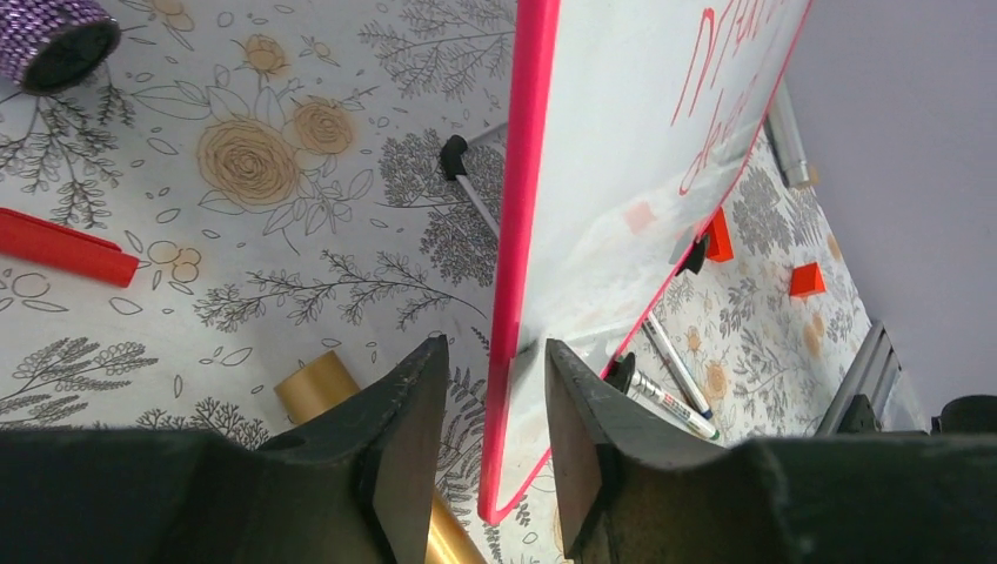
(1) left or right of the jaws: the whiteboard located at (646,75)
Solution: Right.
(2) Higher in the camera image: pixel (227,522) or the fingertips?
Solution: The fingertips.
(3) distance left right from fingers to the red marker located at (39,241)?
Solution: Left 13.9 cm.
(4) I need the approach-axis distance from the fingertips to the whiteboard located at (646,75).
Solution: Roughly 4.7 cm.
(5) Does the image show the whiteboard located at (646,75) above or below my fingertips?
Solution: Above.
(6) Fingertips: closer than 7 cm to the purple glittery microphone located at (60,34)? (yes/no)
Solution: No.
